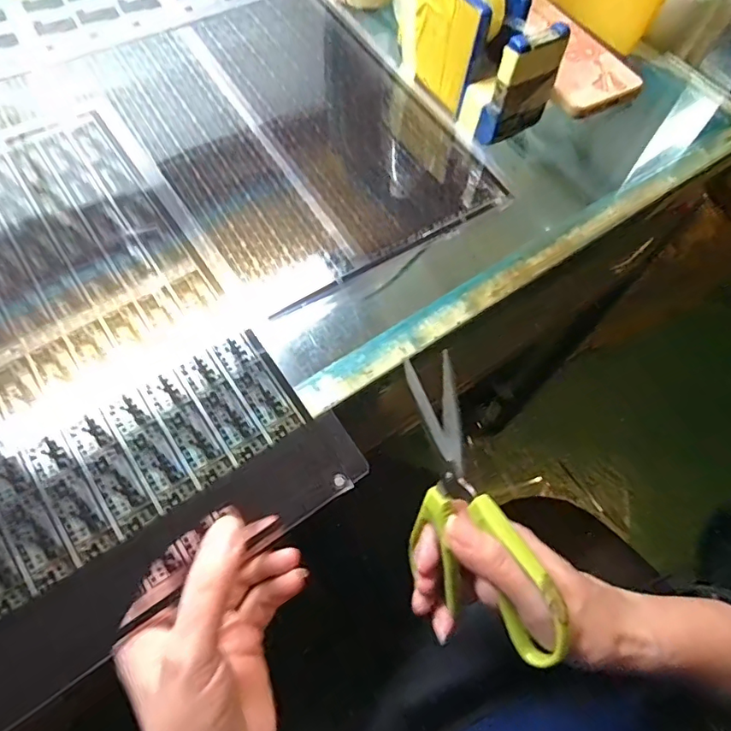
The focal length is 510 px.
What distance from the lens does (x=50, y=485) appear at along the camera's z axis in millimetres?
260

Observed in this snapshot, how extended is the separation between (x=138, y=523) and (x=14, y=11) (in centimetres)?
46.4

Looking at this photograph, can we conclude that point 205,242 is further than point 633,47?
No

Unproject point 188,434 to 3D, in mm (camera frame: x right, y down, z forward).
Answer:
(-96, 38, 277)

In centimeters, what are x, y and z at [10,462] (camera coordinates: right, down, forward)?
(-18.2, 5.0, 26.2)

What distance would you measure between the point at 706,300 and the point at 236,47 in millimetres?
881

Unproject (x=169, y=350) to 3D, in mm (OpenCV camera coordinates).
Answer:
(-113, -9, 296)

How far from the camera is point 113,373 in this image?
0.288 m

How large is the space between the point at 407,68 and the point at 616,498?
38.12 inches

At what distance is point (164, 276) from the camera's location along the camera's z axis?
319mm

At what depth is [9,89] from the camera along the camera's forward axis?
1.276 ft

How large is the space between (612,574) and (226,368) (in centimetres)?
48.0

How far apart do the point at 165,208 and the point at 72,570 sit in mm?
226

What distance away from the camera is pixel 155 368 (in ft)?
0.952

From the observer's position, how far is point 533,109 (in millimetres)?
369

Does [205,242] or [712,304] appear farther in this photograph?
[712,304]

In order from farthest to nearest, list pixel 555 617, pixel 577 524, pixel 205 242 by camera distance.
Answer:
pixel 577 524 > pixel 205 242 > pixel 555 617

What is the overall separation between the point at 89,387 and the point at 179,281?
3.21 inches

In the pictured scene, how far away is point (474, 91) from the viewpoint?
37.5 centimetres

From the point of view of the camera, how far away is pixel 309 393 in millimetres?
298

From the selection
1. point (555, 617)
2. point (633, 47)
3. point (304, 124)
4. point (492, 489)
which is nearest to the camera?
point (555, 617)

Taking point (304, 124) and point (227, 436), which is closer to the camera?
point (227, 436)

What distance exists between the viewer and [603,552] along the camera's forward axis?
0.554 metres
